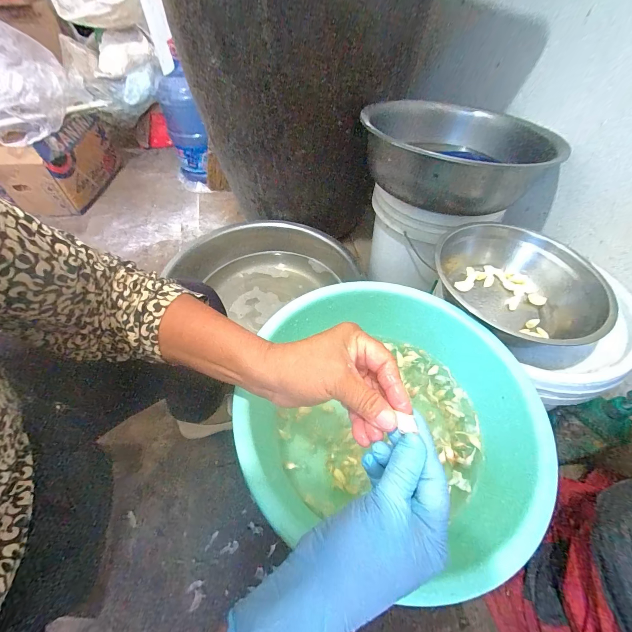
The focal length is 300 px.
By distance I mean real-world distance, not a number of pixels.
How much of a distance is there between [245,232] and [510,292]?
82.6cm

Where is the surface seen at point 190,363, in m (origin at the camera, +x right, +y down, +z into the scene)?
(-0.118, 0.045, 0.283)

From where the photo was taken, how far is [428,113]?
0.784 metres

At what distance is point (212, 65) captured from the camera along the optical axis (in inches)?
26.84

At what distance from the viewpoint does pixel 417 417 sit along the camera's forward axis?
0.226 metres

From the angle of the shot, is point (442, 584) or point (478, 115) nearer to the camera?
point (442, 584)

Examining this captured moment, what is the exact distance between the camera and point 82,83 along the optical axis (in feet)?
4.425

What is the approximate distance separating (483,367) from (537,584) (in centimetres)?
42.0

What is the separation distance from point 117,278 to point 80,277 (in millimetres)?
31

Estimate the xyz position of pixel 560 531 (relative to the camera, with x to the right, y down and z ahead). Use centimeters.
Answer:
(45.3, 40.0, 55.8)

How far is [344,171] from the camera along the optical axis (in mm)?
785

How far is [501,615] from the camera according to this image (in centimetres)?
51.8

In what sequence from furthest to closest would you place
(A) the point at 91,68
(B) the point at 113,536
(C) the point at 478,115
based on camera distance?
(A) the point at 91,68 → (C) the point at 478,115 → (B) the point at 113,536

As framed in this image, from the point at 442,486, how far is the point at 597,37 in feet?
3.489

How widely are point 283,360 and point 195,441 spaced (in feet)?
1.962

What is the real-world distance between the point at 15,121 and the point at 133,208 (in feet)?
1.398

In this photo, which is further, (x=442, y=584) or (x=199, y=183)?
(x=199, y=183)

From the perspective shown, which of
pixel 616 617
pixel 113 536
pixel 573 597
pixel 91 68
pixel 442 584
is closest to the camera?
pixel 442 584

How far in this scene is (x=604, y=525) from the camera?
37.8 centimetres

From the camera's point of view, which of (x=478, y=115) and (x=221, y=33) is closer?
(x=221, y=33)

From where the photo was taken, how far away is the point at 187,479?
668mm

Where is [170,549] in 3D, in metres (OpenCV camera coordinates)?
(-0.287, 0.460, 0.595)

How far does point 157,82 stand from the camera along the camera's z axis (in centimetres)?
139.1
